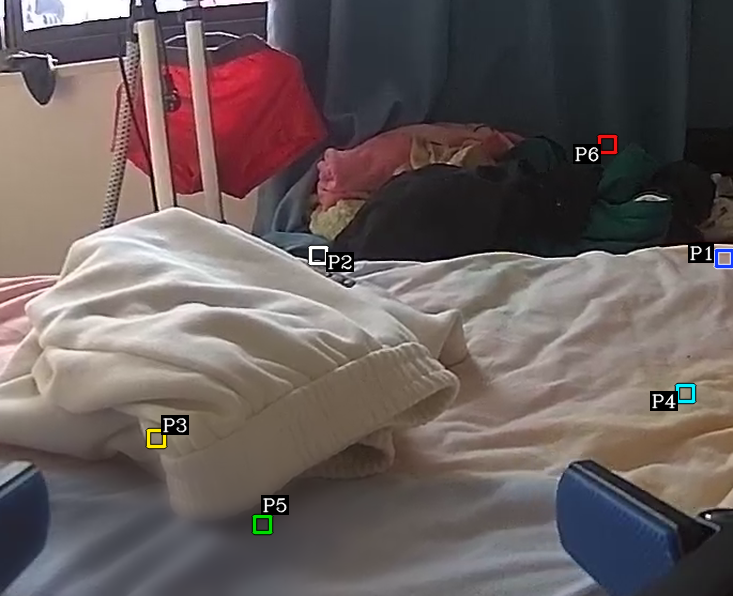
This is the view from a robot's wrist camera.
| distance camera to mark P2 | 141.2 centimetres |
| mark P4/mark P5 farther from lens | mark P4 |
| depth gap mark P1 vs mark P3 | 35.1 centimetres |
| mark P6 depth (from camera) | 174.2 centimetres |
